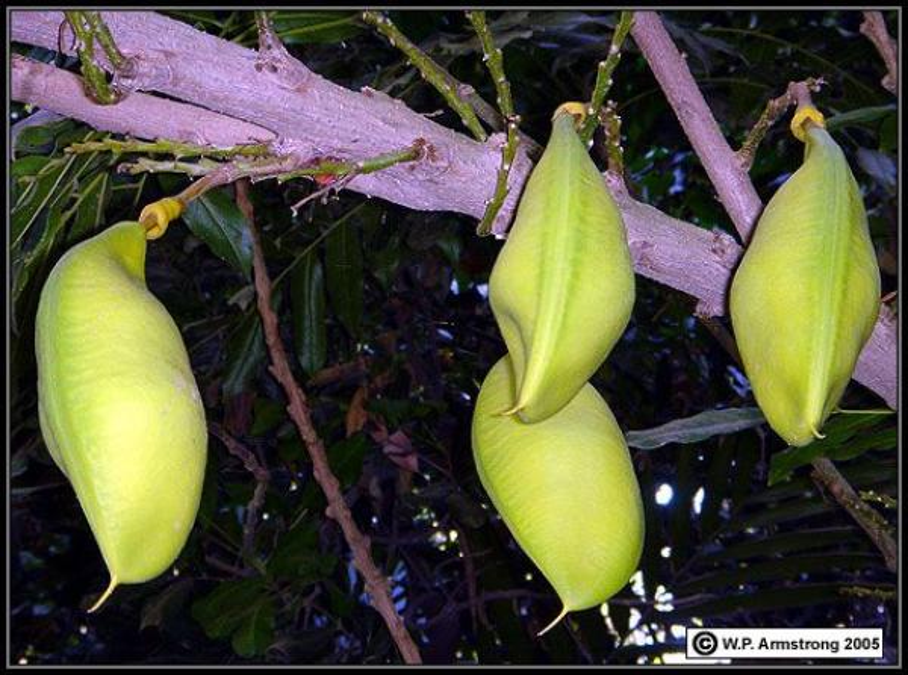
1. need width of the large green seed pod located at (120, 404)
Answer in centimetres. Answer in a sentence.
It's about 5.7 centimetres across.
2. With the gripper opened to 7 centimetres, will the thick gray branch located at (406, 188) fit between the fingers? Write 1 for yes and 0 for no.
1
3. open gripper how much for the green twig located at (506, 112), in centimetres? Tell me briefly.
About 0.6 centimetres.
